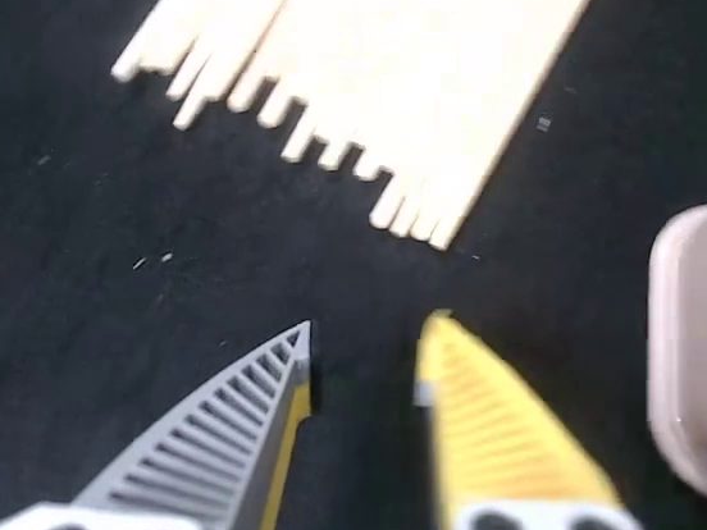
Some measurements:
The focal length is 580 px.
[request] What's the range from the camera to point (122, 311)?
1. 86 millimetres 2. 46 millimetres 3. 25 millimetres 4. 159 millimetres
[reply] 4
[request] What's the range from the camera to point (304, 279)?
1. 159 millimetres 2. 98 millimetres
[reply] 1
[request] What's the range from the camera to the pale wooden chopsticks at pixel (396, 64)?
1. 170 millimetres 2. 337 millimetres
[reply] 1
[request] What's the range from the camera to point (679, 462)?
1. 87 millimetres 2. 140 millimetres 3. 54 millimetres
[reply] 2
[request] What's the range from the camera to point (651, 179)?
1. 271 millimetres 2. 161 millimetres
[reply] 2
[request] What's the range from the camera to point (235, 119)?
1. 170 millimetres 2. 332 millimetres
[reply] 1
